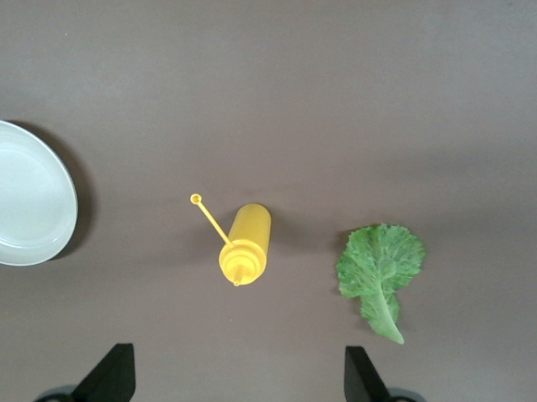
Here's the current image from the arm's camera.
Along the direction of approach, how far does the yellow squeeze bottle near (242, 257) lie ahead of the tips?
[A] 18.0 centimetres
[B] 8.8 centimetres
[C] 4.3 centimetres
A
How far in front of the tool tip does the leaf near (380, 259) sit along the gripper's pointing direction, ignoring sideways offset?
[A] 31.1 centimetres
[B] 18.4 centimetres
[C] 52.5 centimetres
A
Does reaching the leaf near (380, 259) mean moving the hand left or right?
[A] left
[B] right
B
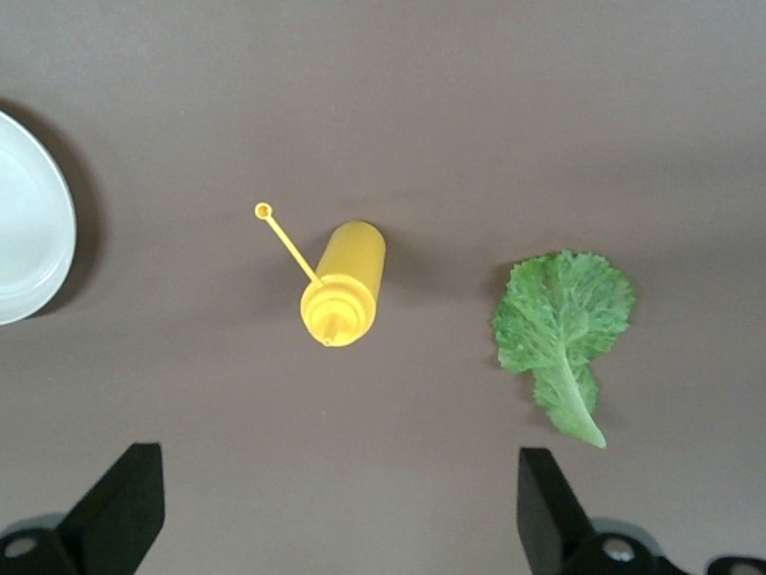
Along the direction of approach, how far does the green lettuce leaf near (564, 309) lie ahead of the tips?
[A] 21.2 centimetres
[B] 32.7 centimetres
B
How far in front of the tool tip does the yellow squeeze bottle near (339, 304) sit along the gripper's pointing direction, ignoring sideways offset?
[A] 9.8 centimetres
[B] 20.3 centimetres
B
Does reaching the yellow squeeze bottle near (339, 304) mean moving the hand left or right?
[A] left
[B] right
A
